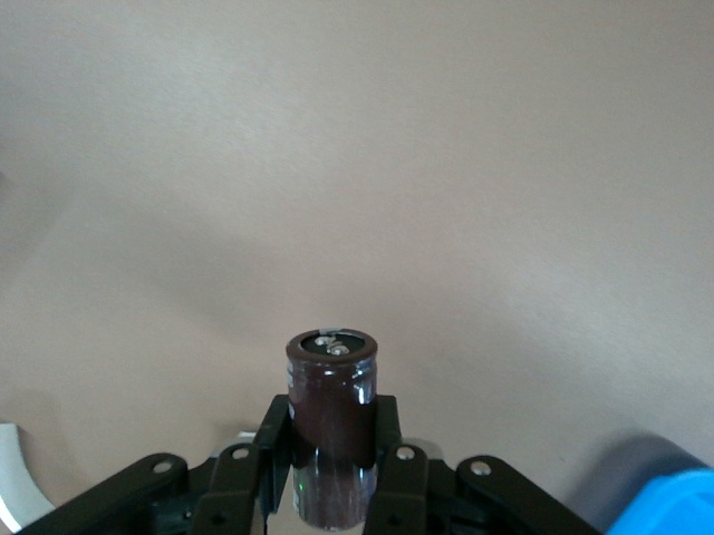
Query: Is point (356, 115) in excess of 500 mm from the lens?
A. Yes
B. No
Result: B
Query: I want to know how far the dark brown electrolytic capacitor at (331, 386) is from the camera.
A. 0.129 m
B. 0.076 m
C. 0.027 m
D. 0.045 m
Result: A
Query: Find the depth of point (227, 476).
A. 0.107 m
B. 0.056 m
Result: A
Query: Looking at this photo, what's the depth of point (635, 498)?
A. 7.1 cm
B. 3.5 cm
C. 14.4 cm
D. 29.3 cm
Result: D
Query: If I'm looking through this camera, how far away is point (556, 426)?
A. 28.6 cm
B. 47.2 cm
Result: A
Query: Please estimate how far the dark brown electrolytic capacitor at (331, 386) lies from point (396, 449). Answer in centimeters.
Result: 2.6 cm
